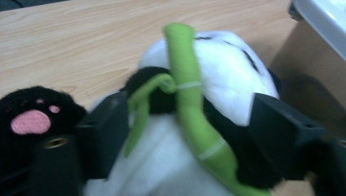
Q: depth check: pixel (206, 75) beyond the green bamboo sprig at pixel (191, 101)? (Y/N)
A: Y
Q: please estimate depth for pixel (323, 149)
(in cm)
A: around 6.1 cm
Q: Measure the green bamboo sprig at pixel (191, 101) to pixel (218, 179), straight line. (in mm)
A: around 47 mm
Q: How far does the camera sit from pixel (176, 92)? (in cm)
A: around 10.6 cm
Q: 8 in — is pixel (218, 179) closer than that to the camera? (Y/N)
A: Y
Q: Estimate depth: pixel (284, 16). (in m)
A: around 0.381 m
